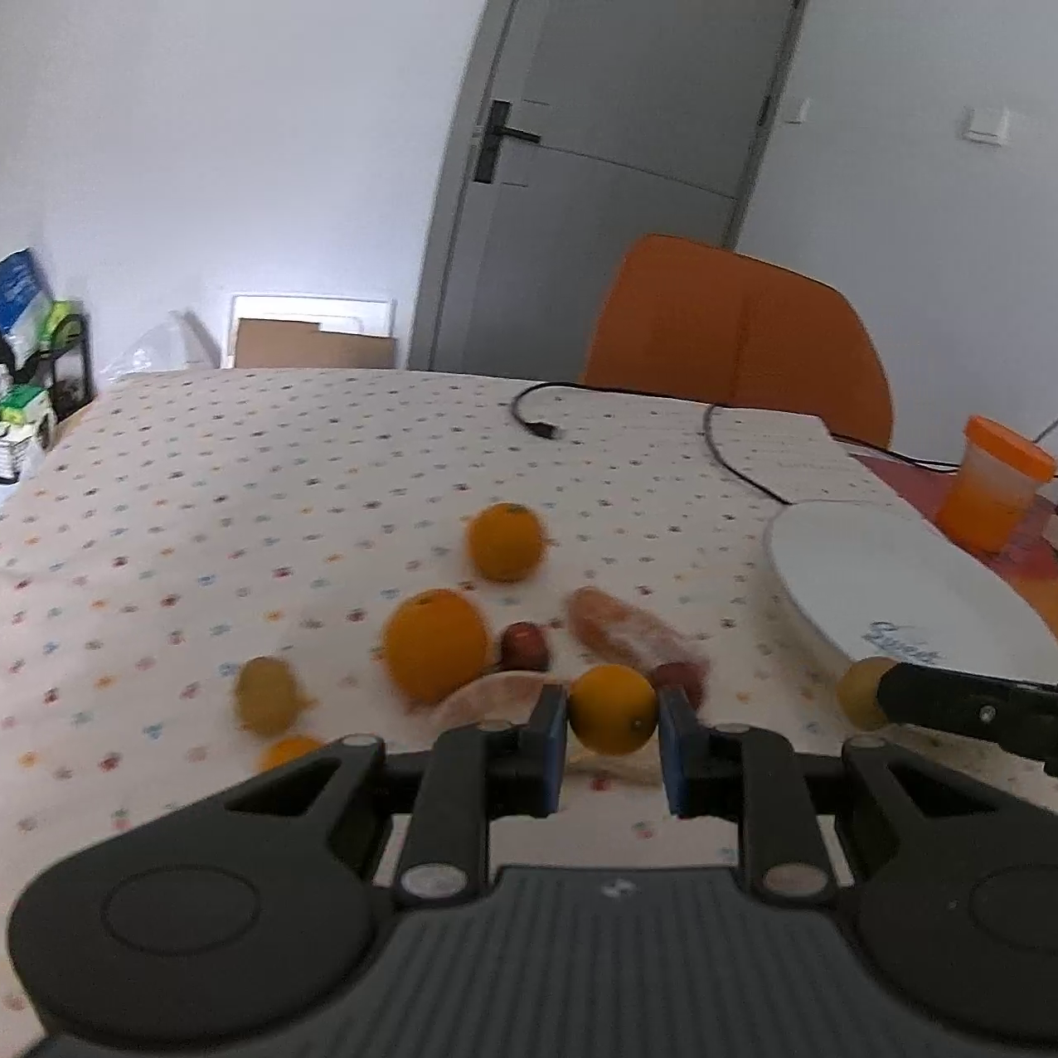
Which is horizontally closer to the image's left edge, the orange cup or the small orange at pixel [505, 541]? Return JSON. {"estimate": "the small orange"}
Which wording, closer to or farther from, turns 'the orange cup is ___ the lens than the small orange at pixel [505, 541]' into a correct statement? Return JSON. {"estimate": "farther from"}
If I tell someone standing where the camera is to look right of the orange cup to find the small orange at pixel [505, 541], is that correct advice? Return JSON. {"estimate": "no"}
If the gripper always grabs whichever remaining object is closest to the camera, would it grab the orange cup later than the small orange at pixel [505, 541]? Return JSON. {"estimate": "yes"}
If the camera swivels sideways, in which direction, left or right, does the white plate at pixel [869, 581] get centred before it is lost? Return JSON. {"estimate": "right"}
